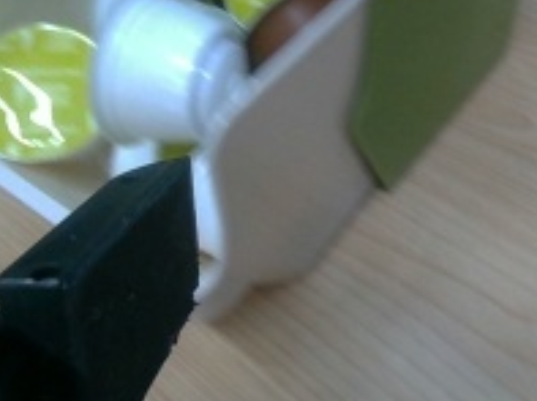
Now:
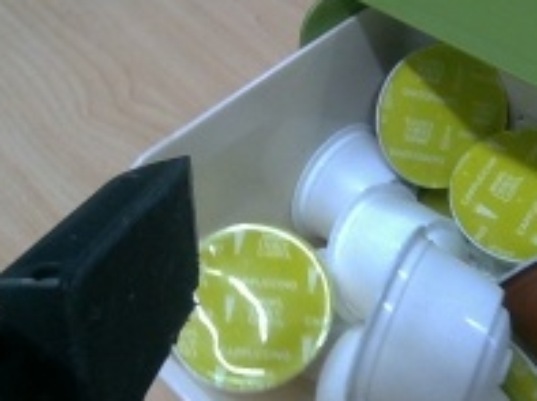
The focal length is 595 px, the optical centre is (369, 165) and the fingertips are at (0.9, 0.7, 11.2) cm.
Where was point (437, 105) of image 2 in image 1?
out of view
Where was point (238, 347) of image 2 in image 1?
[29, 126]
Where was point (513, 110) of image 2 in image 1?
out of view
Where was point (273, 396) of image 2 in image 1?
[70, 165]
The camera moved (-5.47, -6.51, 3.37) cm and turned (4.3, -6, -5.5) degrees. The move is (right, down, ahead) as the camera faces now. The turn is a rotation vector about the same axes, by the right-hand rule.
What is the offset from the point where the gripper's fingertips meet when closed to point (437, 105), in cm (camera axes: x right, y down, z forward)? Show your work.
Match in image 1: out of view, so can't triangulate
Depth: about 21.5 cm
Right of the camera = (x - centre x) * depth / focal length = (437 - 369) * 21.5 / 595 = 2.5 cm
Down from the camera = (y - centre y) * depth / focal length = (105 - 165) * 21.5 / 595 = -2.2 cm
From the fingertips = (right, down, depth) - fingertips = (2.5, -2.2, 21.5) - (0.9, 0.7, 11.2) = (1.6, -2.9, 10.3) cm
Between the fingers? no
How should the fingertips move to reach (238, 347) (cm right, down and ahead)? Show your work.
Match in image 1: (29, 126)
Lens distortion: small
Corrected for the turn = (29, 126) rotated by (-4.3, 6, 5.5) degrees = (111, 144)
Disparity in y = 144 - 347 = -203 px
Pixels from centre = 144 - 165 = -21 px
Depth = (focal length * move down - pixels from centre * move ahead) / disparity = (595 * (-6.51) - (-21) * 3.37) / (-203) = (-3873.45 - (-70.77)) / (-203) = -3802.68 / (-203) = 18.7 cm
Right of the camera = (x - centre x) * depth / focal length = (238 - 369) * 18.7 / 595 = -4.1 cm
Down from the camera = (y - centre y) * depth / focal length = (347 - 165) * 18.7 / 595 = 5.7 cm
From the fingertips = (right, down, depth) - fingertips = (-4.1, 5.7, 18.7) - (0.9, 0.7, 11.2) = (-5.0, 5.0, 7.5) cm
Between the fingers? no
